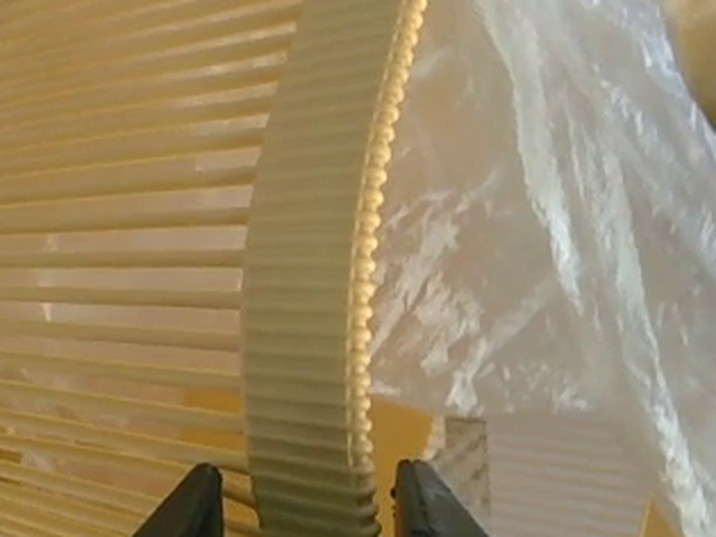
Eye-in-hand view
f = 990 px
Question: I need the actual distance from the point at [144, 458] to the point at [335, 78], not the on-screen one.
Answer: Roughly 0.069 m.

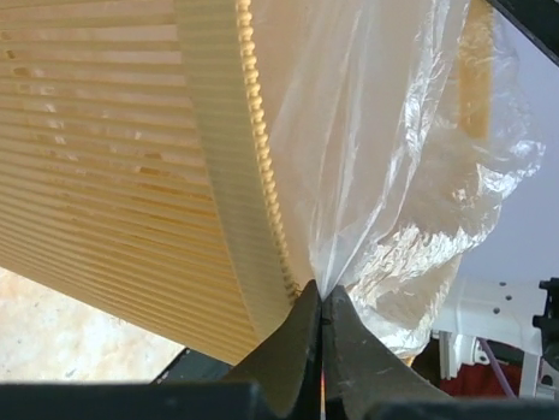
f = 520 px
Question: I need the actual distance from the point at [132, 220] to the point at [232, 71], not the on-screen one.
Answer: Roughly 0.083 m.

